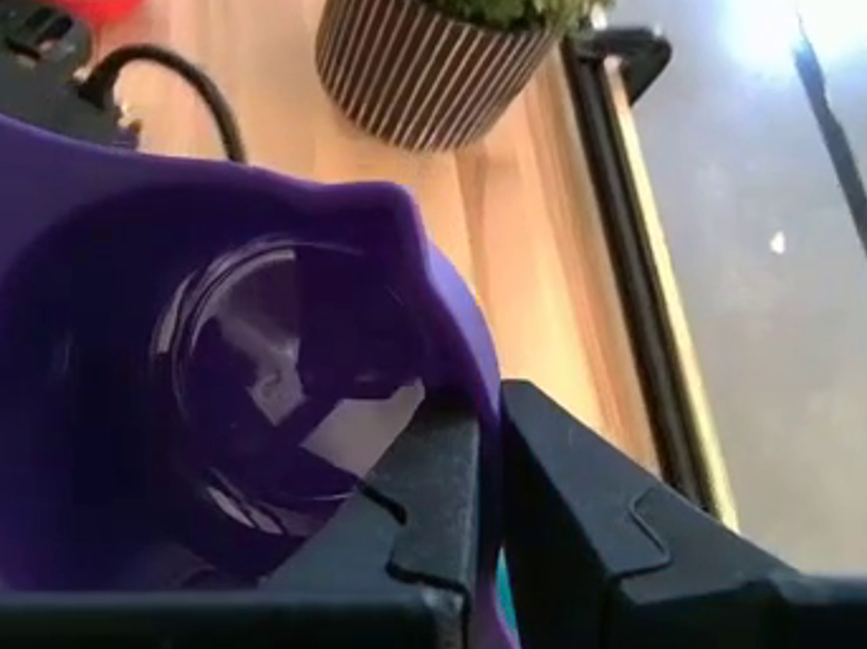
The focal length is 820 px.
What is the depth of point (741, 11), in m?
2.13
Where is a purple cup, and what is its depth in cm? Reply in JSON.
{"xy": [160, 334], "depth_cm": 12.9}
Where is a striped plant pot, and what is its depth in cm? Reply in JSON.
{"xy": [425, 74], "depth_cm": 43.9}
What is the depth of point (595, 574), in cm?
6.2
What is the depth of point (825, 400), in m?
1.68
